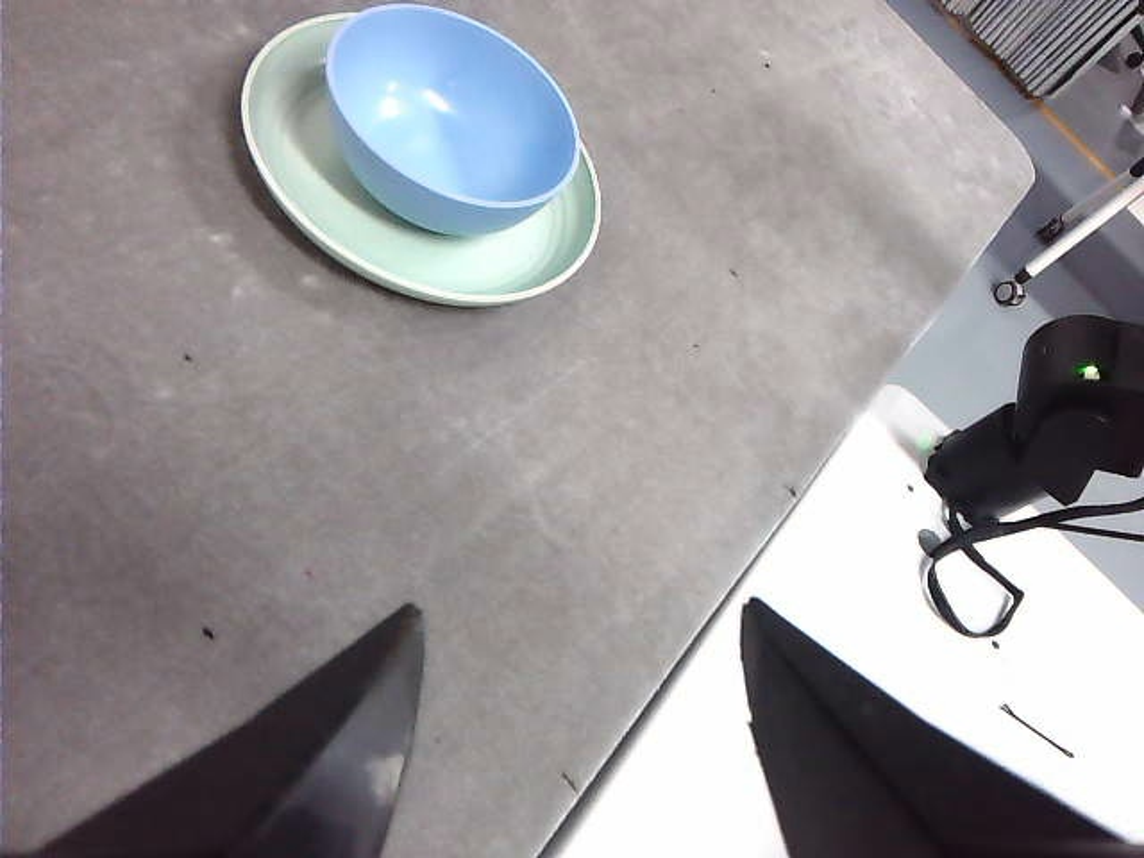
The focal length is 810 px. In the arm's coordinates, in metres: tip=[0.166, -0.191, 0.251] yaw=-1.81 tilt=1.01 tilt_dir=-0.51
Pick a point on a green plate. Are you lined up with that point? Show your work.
Green plate: pixel (506, 267)
Spot straight below the gripper: (350, 837)
Offset right in the image ≈ 0.039 m
Offset up in the image ≈ 0.291 m
Image right, in the arm's axes = (cos(yaw), sin(yaw)) = (cos(-1.81), sin(-1.81)) = (-0.237, -0.972)
Image up, in the arm's axes = (-sin(yaw), cos(yaw)) = (0.972, -0.237)
Move = offset right · image right + offset up · image up = 0.039 · (-0.237, -0.972) + 0.291 · (0.972, -0.237) = (0.274, -0.107) m
New position = tip + move = (0.166, -0.191) + (0.274, -0.107) = (0.440, -0.298) m
Distance to move = √(0.274² + (-0.107)²) = 0.294 m
Lined up (within 0.02 m)? 0.294 ≥ 0.02, so no
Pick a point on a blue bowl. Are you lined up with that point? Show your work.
Blue bowl: pixel (454, 126)
Spot straight below the gripper: (350, 837)
Offset right in the image ≈ -0.002 m
Offset up in the image ≈ 0.379 m
Image right, in the arm's axes = (cos(yaw), sin(yaw)) = (cos(-1.81), sin(-1.81)) = (-0.237, -0.972)
Image up, in the arm's axes = (-sin(yaw), cos(yaw)) = (0.972, -0.237)
Move = offset right · image right + offset up · image up = -0.002 · (-0.237, -0.972) + 0.379 · (0.972, -0.237) = (0.369, -0.088) m
New position = tip + move = (0.166, -0.191) + (0.369, -0.088) = (0.535, -0.279) m
Distance to move = √(0.369² + (-0.088)²) = 0.379 m
Lined up (within 0.02 m)? 0.379 ≥ 0.02, so no
